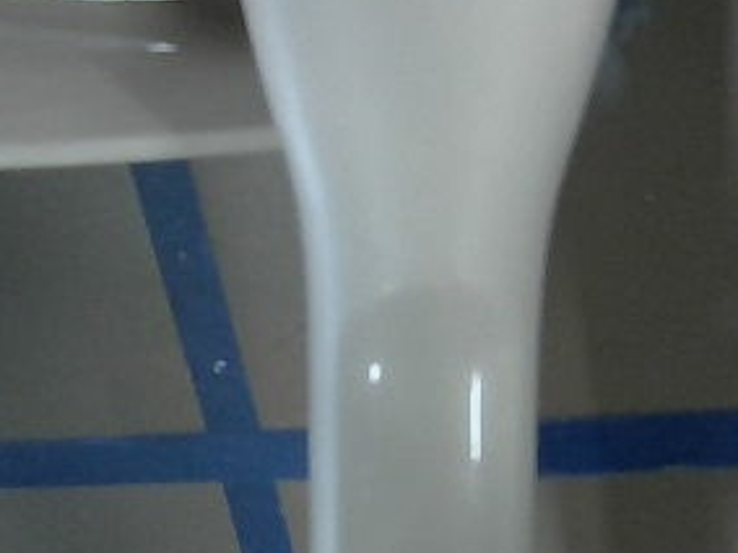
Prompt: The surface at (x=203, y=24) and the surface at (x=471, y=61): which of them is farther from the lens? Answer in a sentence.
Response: Between the surface at (x=203, y=24) and the surface at (x=471, y=61), the object deeper in the scene is the surface at (x=203, y=24).

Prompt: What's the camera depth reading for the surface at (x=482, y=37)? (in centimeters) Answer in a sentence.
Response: The estimated depth of the surface at (x=482, y=37) from the camera is 10cm.

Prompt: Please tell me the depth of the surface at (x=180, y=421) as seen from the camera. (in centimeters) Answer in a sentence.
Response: The camera depth at the surface at (x=180, y=421) is 21cm.

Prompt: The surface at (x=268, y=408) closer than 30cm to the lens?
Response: Yes

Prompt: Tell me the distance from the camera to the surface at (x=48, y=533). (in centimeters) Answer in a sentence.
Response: The surface at (x=48, y=533) is at a depth of 23cm.

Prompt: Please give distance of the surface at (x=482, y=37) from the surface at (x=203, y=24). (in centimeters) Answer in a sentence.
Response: The distance of the surface at (x=482, y=37) from the surface at (x=203, y=24) is about 7cm.

